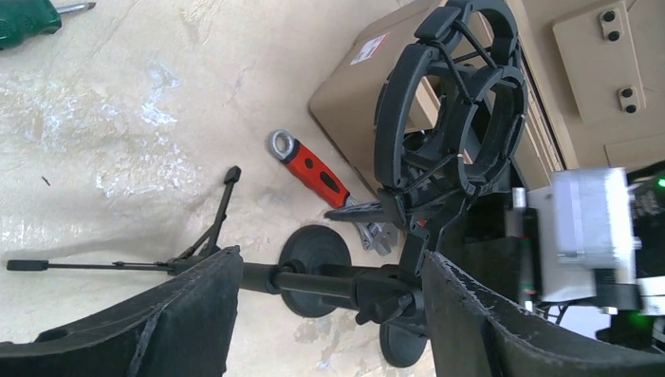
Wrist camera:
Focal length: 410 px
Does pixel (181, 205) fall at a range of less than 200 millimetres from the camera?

No

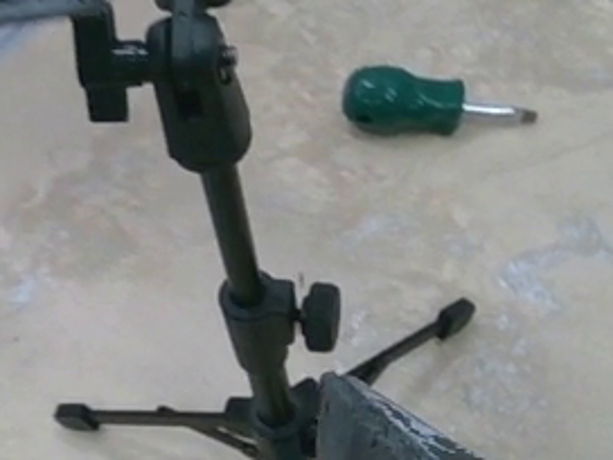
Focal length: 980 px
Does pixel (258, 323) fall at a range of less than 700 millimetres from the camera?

Yes

